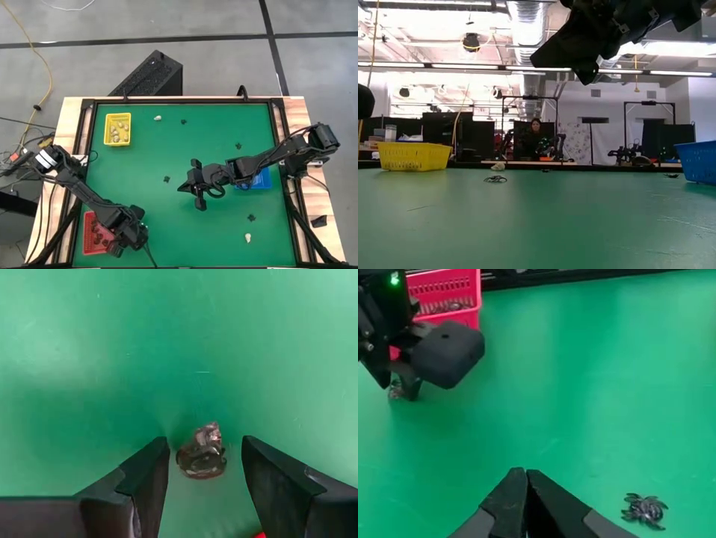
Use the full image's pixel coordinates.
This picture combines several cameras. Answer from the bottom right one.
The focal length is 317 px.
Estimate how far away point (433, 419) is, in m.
0.33
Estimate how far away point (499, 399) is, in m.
0.33
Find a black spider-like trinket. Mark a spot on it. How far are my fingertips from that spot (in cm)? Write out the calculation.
Where the fingertips would meet: at (529, 481), depth ≈ 10.9 cm
Black spider-like trinket: at (644, 509), depth ≈ 23.4 cm
Forward = object depth − fingertip depth = 23.4 − 10.9 = 12.5 cm
Right of the fingertips ≈ 9.9 cm
Down from the fingertips ≈ 4.2 cm
Straight-line distance = √(forward² + right² + down²) = √(12.5² + 9.9² + 4.2²) = 16.5 cm
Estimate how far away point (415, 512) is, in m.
0.26
